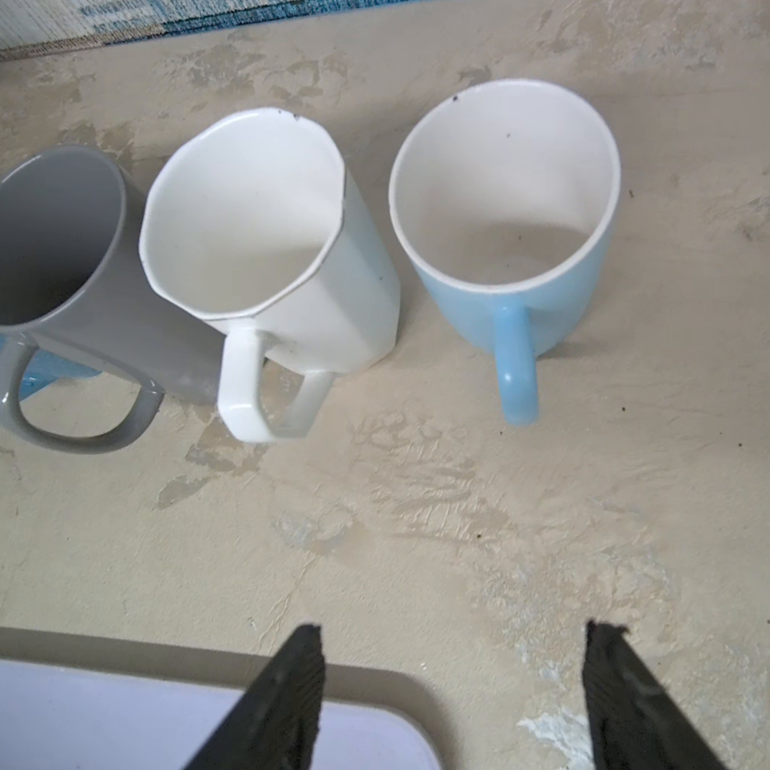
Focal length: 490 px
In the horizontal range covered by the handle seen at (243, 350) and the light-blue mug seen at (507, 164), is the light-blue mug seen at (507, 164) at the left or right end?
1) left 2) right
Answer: 2
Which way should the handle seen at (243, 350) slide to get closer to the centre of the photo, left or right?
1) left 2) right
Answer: 2
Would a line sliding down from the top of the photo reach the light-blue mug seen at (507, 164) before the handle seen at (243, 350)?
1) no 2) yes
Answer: 2
